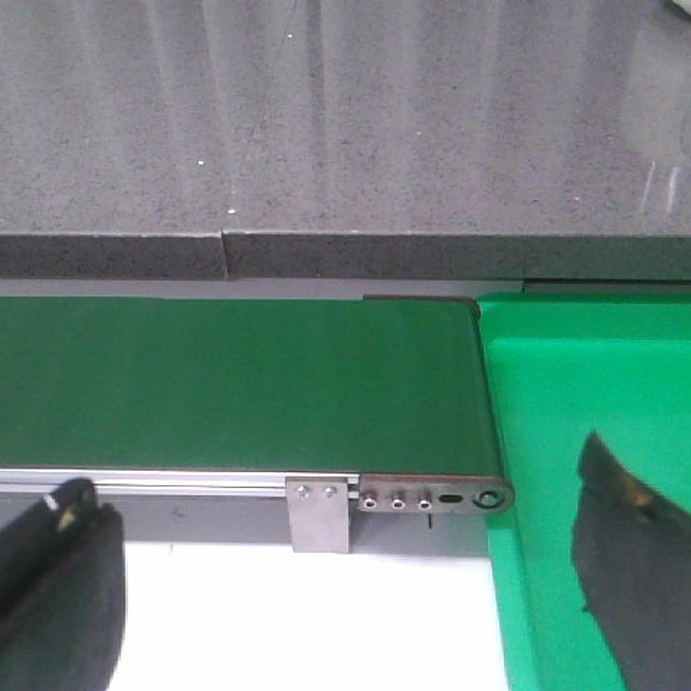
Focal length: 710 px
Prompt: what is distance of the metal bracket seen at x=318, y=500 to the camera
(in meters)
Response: 0.385

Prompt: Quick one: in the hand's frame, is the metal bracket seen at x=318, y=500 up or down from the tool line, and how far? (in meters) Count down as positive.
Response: 0.151

